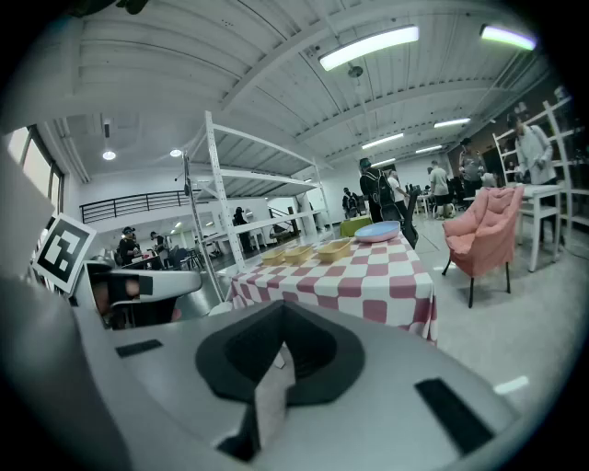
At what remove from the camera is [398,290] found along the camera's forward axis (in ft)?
0.89

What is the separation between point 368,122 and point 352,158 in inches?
79.53

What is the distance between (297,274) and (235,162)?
1643mm

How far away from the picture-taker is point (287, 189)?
77.17 inches

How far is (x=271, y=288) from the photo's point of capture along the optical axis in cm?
52.2

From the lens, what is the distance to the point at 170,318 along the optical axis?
0.455 feet

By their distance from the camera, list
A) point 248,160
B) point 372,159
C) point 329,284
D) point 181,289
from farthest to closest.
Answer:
1. point 372,159
2. point 248,160
3. point 329,284
4. point 181,289

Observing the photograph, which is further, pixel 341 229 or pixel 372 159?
pixel 372 159

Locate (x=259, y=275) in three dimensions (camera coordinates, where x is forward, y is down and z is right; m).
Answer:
(0.640, 0.193, -0.134)

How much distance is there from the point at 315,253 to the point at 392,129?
15.980ft

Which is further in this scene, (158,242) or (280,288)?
(158,242)

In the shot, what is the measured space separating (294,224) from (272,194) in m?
3.43

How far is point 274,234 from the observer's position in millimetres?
2796

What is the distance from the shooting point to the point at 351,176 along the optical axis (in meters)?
4.80

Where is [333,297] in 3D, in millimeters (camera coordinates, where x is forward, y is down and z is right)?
(375, 183, 135)

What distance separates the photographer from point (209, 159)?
130.1 cm

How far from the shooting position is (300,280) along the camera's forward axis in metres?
0.48

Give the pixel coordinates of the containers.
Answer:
(297,254)
